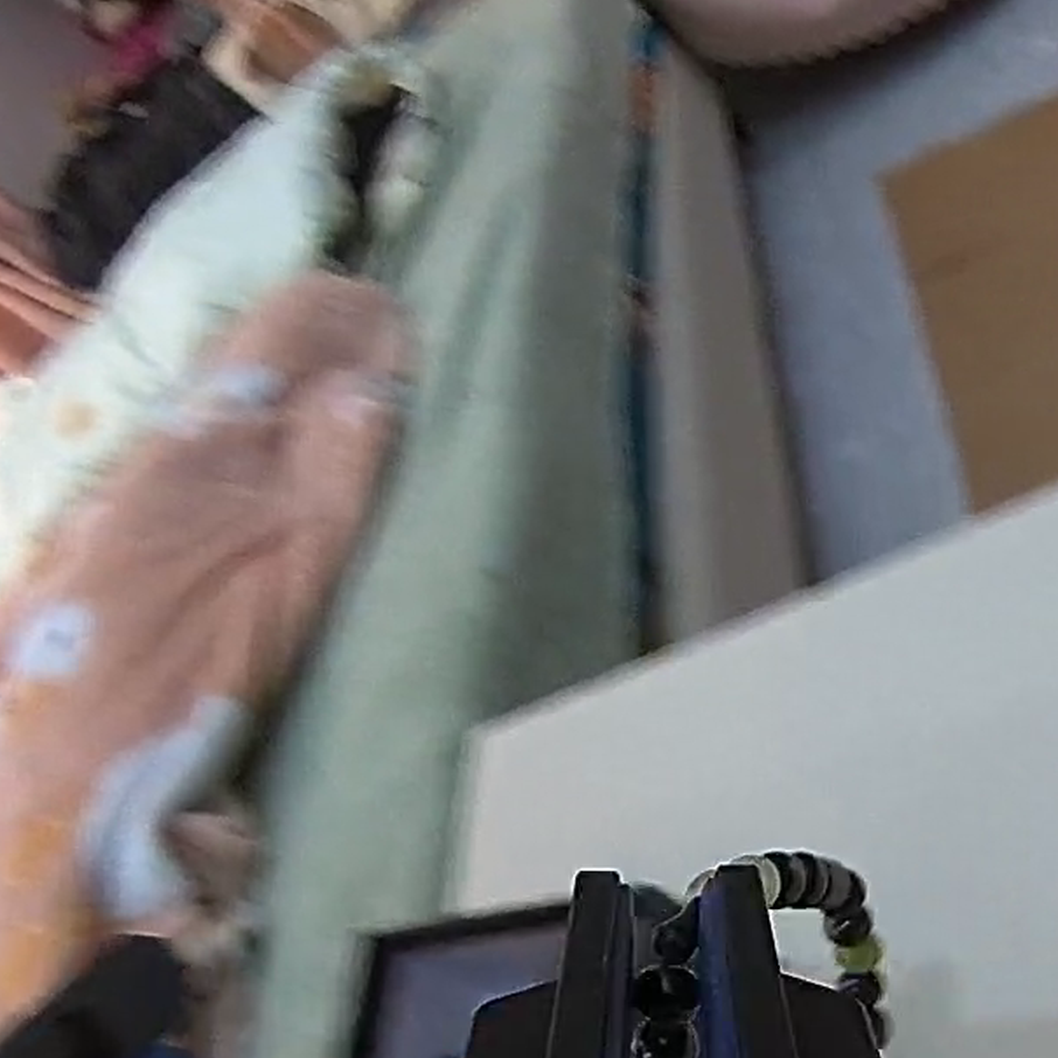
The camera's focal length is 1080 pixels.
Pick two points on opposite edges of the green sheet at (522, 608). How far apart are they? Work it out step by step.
Actual size ≈ 15.8 cm
Edges: (350, 567), (639, 636)
Apparent size = sqrt((639 - 350)^2 + (636 - 567)^2) = 297 px
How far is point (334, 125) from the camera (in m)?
0.874
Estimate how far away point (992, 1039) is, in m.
0.229
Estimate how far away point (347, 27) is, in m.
1.454
